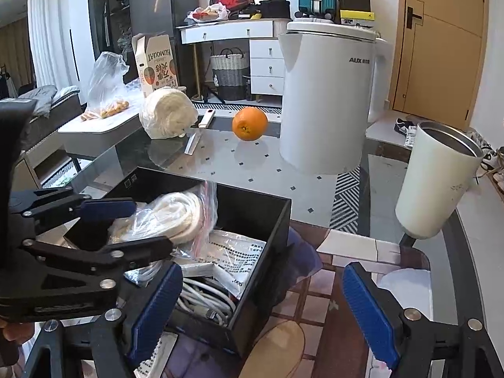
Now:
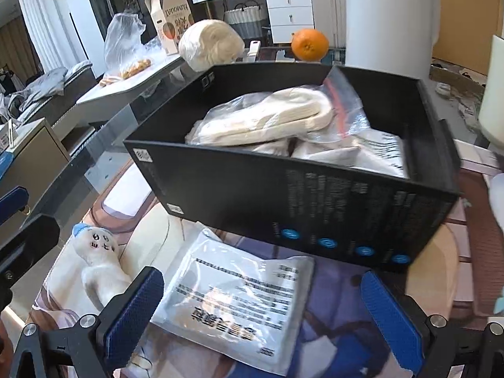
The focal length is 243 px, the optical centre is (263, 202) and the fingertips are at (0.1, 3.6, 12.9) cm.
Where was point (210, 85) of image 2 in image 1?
[131, 186]
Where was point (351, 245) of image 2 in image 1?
[194, 335]
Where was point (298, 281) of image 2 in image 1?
[161, 348]
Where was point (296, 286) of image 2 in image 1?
[159, 351]
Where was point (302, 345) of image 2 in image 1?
out of view
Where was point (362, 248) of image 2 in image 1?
[201, 338]
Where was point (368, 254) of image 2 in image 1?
[207, 342]
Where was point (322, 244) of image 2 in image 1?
[178, 329]
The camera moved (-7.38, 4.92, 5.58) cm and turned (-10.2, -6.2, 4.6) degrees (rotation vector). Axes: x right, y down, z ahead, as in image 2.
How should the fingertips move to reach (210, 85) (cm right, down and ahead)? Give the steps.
Match in image 1: (131, 186)
Lens distortion: too large to triangulate
Estimated depth ≈ 18.8 cm
Right of the camera ≈ -4.6 cm
Down from the camera ≈ -10.1 cm
Offset = (right, down, depth) - fingertips = (-4.6, -10.1, 18.8) - (0.1, 3.6, 12.9) = (-4.7, -13.7, 5.9) cm
Between the fingers? no
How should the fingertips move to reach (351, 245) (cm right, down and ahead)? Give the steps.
Match in image 1: (194, 335)
Lens distortion: too large to triangulate
Estimated depth ≈ 12.0 cm
Right of the camera ≈ 4.7 cm
Down from the camera ≈ 2.2 cm
Offset = (right, down, depth) - fingertips = (4.7, 2.2, 12.0) - (0.1, 3.6, 12.9) = (4.6, -1.4, -0.9) cm
Between the fingers? maybe
